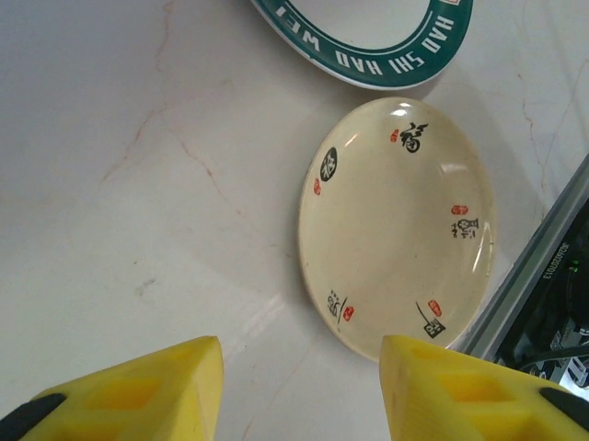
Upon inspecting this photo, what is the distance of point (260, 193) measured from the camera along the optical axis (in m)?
0.179

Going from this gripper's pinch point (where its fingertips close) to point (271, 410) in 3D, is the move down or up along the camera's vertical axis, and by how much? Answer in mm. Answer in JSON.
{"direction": "down", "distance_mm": 60}

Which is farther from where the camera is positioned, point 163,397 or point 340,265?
point 340,265

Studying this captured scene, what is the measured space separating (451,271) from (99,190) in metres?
0.208

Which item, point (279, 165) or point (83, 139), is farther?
point (279, 165)

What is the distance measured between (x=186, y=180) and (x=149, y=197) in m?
0.018

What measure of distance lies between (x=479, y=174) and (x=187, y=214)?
0.188 metres

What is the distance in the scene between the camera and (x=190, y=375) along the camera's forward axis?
0.071m

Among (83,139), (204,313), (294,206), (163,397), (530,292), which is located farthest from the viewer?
(530,292)

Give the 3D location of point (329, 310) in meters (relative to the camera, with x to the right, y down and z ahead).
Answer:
(0.017, 0.045, 0.180)

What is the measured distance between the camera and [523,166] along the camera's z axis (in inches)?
11.39

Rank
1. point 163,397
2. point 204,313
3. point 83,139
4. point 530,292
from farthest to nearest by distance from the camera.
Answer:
point 530,292 → point 204,313 → point 83,139 → point 163,397

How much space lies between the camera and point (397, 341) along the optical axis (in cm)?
8.5

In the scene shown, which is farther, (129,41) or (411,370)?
(129,41)

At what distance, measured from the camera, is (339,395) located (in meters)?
0.199

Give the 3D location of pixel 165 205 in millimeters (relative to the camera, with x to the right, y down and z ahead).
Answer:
(-57, -6, 157)

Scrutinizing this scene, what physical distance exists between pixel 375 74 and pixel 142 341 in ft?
0.581

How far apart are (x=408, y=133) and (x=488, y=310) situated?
14.7 centimetres

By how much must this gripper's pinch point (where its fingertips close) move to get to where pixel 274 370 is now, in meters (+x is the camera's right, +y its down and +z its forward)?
(-0.012, 0.041, 0.087)

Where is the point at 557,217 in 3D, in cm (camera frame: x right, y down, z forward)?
(22.8, -0.2, 31.1)

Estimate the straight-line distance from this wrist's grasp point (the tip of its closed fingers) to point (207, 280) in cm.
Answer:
8.4

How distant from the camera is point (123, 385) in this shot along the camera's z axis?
71 millimetres

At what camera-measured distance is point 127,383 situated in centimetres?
7.1

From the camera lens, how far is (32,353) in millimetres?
134

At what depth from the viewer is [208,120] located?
16.7 centimetres

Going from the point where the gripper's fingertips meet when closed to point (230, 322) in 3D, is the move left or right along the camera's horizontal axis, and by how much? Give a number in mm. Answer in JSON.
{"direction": "left", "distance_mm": 32}

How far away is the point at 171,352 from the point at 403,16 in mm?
228
